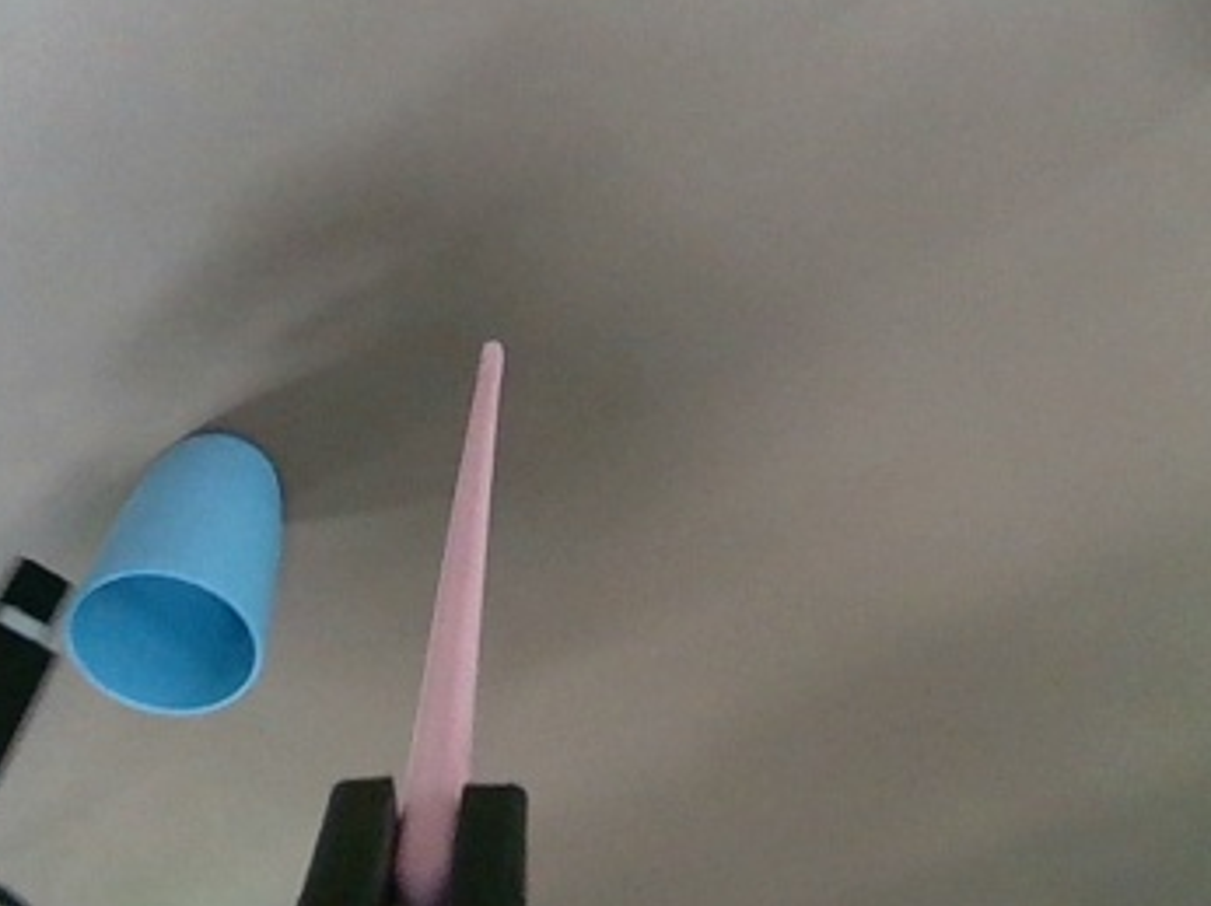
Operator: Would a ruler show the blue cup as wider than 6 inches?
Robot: no
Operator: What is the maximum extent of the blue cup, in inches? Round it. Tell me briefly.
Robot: 5 inches or so.
